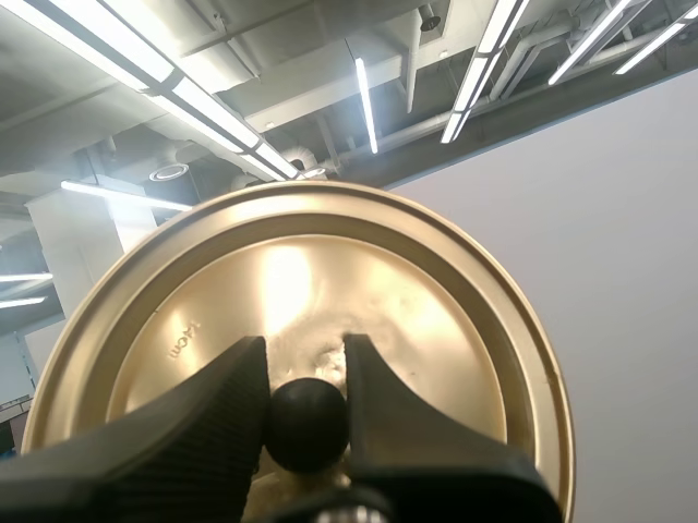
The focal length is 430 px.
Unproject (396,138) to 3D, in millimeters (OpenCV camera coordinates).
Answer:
(498, -1525, 5324)

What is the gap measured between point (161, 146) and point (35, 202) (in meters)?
1.407

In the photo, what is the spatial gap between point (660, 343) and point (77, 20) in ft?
6.239

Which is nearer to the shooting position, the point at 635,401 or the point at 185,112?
the point at 635,401

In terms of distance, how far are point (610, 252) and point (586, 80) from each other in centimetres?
572.7

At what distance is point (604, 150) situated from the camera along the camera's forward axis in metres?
0.475

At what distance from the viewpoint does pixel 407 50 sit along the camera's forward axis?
3824 mm

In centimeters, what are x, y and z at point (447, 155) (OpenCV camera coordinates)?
(116.0, -134.2, 541.0)

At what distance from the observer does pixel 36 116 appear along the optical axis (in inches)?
85.91

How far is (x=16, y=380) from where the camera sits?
4.436m

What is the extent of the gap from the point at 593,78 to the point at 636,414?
5.812 metres

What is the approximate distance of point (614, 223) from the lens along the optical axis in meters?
0.479

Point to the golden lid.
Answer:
[293, 284]

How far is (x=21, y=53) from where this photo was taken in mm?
1776

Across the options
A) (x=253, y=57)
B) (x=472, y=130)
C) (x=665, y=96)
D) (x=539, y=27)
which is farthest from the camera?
(x=472, y=130)

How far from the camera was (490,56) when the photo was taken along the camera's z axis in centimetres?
304.1

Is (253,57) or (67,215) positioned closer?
(253,57)

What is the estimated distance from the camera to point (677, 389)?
484mm
